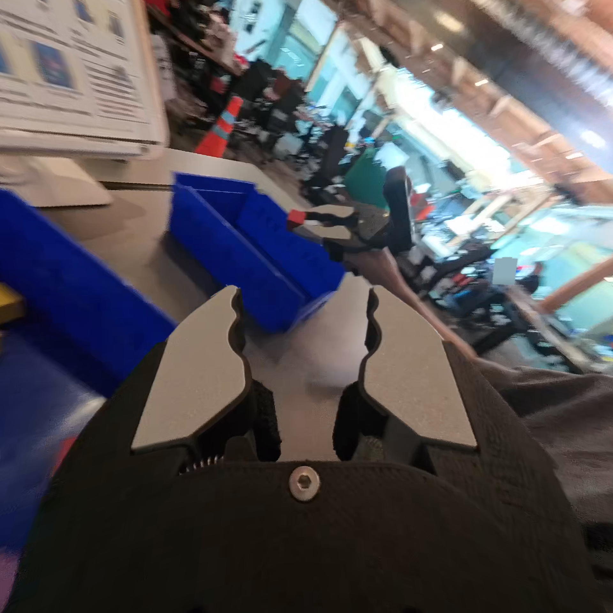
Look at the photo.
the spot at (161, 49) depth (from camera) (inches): 80.4
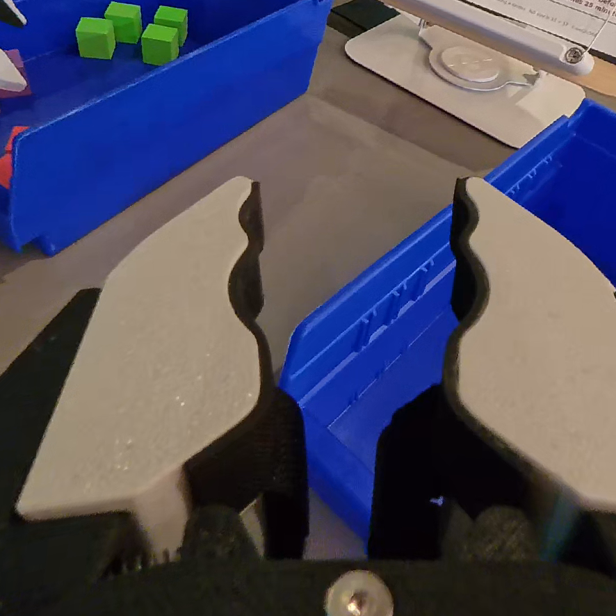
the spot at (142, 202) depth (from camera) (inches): 15.4
